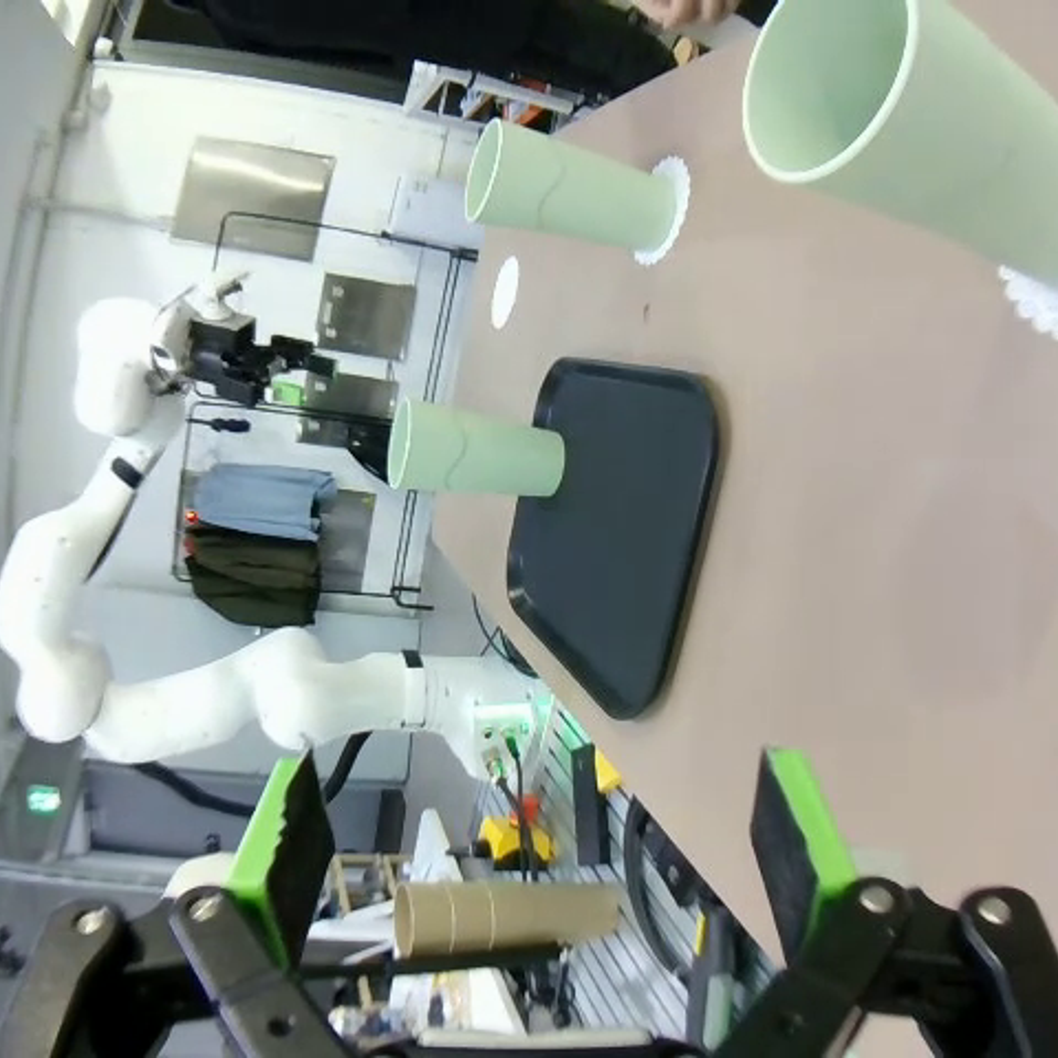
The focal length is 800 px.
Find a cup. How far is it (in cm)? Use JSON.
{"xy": [444, 450], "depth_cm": 70.9}
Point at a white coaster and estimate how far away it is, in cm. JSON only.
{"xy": [1056, 314], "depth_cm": 28.0}
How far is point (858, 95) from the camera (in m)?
0.250
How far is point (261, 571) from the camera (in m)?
4.046
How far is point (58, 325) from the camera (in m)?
3.585
